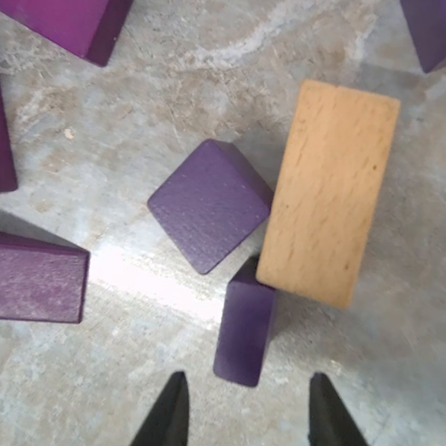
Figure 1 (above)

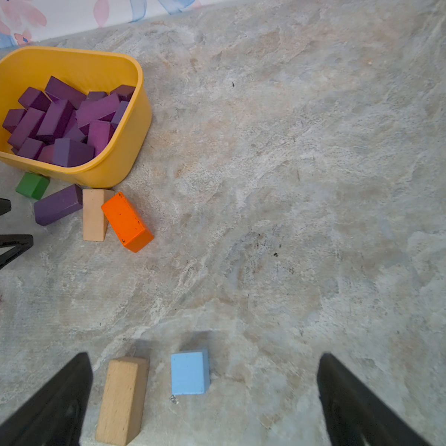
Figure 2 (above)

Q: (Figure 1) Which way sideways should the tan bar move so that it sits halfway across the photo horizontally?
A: Left
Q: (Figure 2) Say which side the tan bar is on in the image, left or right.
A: Left
